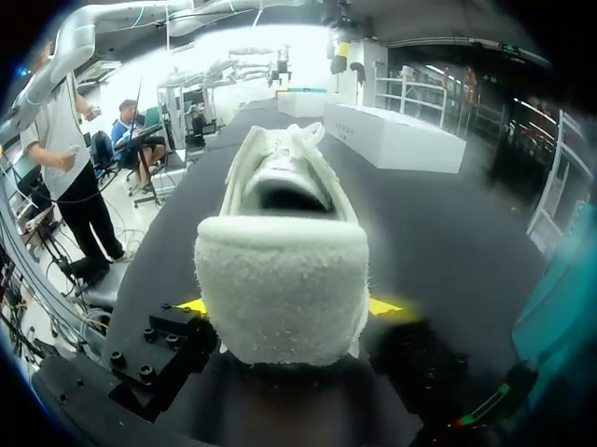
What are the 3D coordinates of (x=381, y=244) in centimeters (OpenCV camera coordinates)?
(9.5, 2.1, 19.2)

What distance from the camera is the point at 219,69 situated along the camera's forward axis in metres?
1.181

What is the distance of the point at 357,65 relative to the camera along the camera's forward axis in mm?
3206

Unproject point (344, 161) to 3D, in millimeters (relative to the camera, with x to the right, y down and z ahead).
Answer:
(108, -130, 380)

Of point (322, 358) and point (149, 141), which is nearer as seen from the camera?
point (322, 358)

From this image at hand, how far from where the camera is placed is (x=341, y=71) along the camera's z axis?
10.679 ft

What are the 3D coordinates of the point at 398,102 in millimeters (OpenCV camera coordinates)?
(2352, -2692, 3262)

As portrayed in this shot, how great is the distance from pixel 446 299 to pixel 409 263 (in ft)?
0.181

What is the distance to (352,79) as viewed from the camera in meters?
3.479

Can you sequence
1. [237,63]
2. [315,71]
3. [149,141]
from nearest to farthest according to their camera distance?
1. [237,63]
2. [149,141]
3. [315,71]

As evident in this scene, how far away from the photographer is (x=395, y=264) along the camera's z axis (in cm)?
17.0

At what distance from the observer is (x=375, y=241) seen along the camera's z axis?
7.71 inches

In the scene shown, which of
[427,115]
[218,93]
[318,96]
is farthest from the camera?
[218,93]

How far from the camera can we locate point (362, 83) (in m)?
3.476

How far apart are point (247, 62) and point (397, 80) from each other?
3.201m

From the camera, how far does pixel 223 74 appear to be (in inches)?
56.42

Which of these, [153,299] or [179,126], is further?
[179,126]

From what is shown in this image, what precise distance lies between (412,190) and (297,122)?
64.1 cm

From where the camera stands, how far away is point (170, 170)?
1584 mm

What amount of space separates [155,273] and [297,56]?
15.151 feet

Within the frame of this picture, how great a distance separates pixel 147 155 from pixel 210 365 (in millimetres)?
2347

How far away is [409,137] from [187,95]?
3.439 metres

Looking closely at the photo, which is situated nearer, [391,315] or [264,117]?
[391,315]
